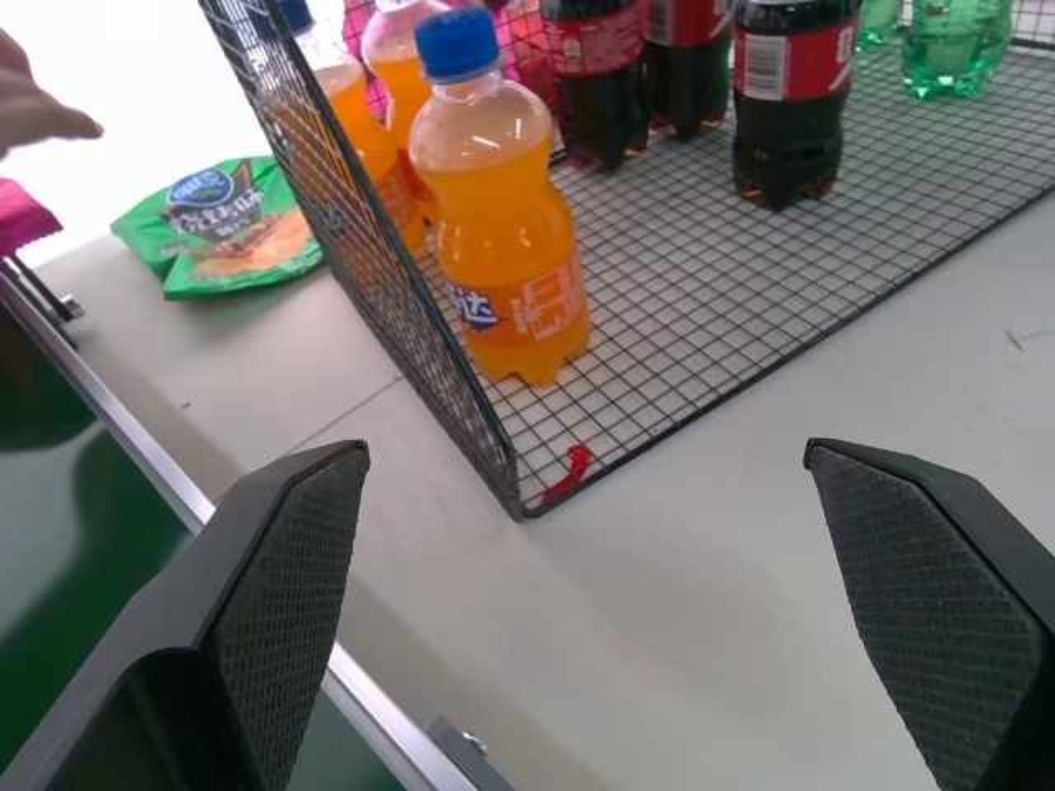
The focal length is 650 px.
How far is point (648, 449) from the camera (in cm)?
27.8
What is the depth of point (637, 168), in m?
0.445
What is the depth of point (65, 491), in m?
0.240
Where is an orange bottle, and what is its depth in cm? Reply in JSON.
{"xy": [482, 135], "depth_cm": 25.4}
